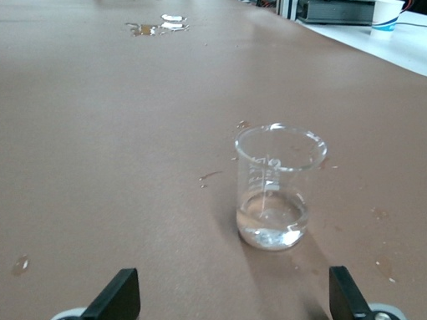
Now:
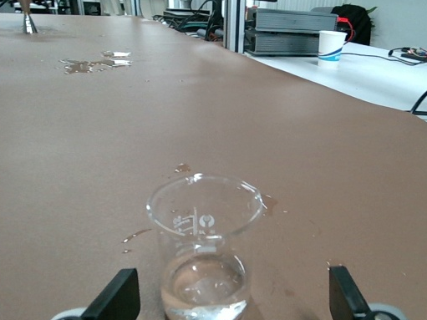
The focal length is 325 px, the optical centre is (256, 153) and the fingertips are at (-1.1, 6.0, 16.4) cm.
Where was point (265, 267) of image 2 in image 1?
[318, 208]
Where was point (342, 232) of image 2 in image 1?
[386, 188]
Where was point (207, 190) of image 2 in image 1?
[278, 138]
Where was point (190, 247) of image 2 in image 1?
[259, 184]
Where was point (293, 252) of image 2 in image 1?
[343, 199]
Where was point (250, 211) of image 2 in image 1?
[313, 156]
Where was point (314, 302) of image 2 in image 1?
[360, 238]
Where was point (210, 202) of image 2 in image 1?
[279, 148]
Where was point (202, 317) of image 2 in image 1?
[269, 237]
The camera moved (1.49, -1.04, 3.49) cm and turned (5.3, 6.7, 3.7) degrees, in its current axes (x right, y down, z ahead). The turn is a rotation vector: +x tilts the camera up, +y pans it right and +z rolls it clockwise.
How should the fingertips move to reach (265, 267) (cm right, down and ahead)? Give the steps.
Same point in image 1: (318, 208)
Lens distortion: small
With the camera's turn undone = (318, 208) rotated by (-5.3, -6.7, -3.7) degrees = (285, 235)
Shift in y = 235 - 267 = -32 px
Pixels from centre = 235 - 153 = 82 px
Depth = (focal length * move down - pixels from centre * move ahead) / shift = (325 * (-1.04) - 82 * 3.49) / (-32) = (-338 - 286.18) / (-32) = -624.18 / (-32) = 19.5 cm
Right of the camera = (x - centre x) * depth / focal length = (265 - 256) * 19.5 / 325 = 0.5 cm
Down from the camera = (y - centre y) * depth / focal length = (267 - 153) * 19.5 / 325 = 6.8 cm
Offset = (right, down, depth) - fingertips = (0.5, 6.8, 19.5) - (-1.1, 6.0, 16.4) = (1.6, 0.8, 3.1) cm
Between the fingers? no
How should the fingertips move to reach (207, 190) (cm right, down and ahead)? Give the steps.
Same point in image 1: (278, 138)
Lens distortion: small
With the camera's turn undone = (278, 138) rotated by (-5.3, -6.7, -3.7) degrees = (240, 168)
Shift in x = 240 - 207 = 33 px
Pixels from centre = 240 - 256 = -16 px
Depth = (focal length * move right - pixels from centre * move ahead) / shift = (325 * 1.49 - (-16) * 3.49) / 33 = (484.25 - (-55.84)) / 33 = 540.09 / 33 = 16.4 cm
Right of the camera = (x - centre x) * depth / focal length = (207 - 256) * 16.4 / 325 = -2.5 cm
Down from the camera = (y - centre y) * depth / focal length = (190 - 153) * 16.4 / 325 = 1.9 cm
Offset = (right, down, depth) - fingertips = (-2.5, 1.9, 16.4) - (-1.1, 6.0, 16.4) = (-1.4, -4.1, 0.0) cm
Between the fingers? no
